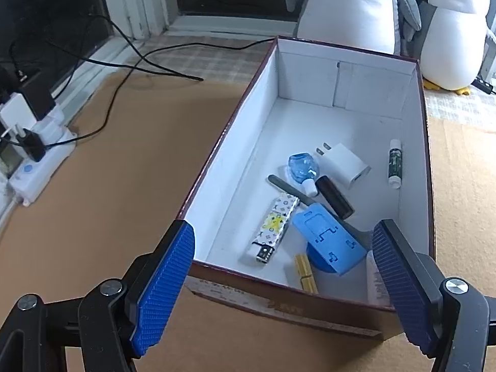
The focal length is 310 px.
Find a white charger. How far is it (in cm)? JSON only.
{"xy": [343, 164], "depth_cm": 35.1}
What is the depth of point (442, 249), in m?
0.299
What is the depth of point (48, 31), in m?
0.400
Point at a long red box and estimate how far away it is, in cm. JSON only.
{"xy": [423, 140], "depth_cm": 27.7}
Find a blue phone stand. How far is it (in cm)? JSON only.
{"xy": [329, 243], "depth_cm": 28.7}
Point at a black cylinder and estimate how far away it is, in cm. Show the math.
Location: (334, 197)
Endpoints: (318, 177), (349, 216)
Size in the image = √((349 − 318)² + (216 − 177)²) = 50 px
Physical size ≈ 5.6 cm
Distance from the camera = focal length × physical size / size in the image = 310 × 5.6 / 50 = 34.7 cm
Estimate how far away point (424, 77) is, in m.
0.504
